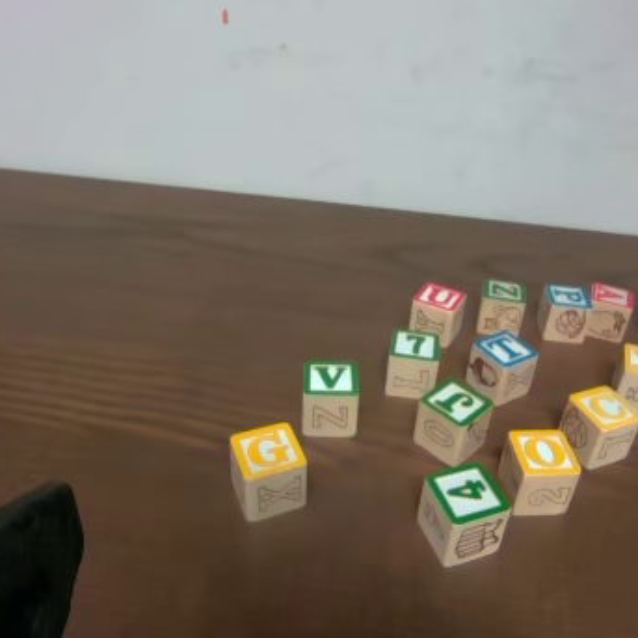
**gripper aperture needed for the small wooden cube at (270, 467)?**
3.4 cm.

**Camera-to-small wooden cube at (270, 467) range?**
27.7 cm.

